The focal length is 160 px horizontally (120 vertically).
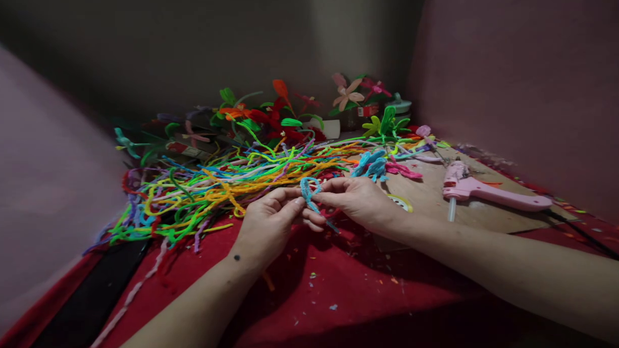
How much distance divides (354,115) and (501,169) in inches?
15.62

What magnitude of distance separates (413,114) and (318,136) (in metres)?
0.27

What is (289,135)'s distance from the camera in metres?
0.41

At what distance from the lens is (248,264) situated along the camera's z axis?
15.3 centimetres

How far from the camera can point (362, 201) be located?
16.8cm

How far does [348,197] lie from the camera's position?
0.18m

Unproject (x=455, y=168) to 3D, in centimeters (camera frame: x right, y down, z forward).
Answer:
(24.7, -1.2, 25.5)

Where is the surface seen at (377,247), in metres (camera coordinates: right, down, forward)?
(0.092, 0.133, 0.208)

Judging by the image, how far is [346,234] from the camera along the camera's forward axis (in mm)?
234

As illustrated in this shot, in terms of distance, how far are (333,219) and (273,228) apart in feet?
0.40

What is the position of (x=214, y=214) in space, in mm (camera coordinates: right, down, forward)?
(-176, 100, 308)

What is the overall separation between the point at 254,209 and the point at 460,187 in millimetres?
294

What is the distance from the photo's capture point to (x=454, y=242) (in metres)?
0.14

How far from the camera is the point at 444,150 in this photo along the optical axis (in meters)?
0.34

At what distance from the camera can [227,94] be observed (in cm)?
39.4

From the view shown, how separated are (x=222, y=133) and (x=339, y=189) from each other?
423mm

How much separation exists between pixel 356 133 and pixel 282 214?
0.42 m

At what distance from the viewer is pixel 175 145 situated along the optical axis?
440 mm
